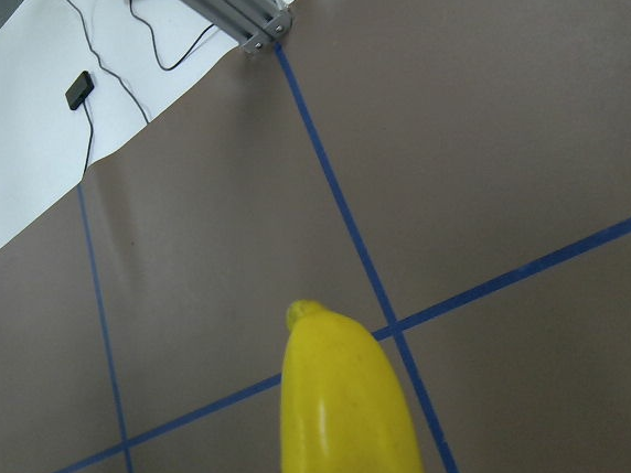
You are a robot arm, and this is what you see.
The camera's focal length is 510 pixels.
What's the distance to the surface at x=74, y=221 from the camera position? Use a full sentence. From the look of it, the surface at x=74, y=221 is 805 millimetres from the camera.
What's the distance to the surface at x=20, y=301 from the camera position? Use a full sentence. From the look of it, the surface at x=20, y=301 is 858 millimetres from the camera.
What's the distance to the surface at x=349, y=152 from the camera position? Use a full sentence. From the look of it, the surface at x=349, y=152 is 539 millimetres from the camera.
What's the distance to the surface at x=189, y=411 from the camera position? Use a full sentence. From the look of it, the surface at x=189, y=411 is 606 millimetres from the camera.
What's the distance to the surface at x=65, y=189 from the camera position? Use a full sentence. From the look of it, the surface at x=65, y=189 is 1034 millimetres from the camera.
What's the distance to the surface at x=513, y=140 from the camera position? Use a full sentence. From the look of it, the surface at x=513, y=140 is 446 millimetres from the camera.
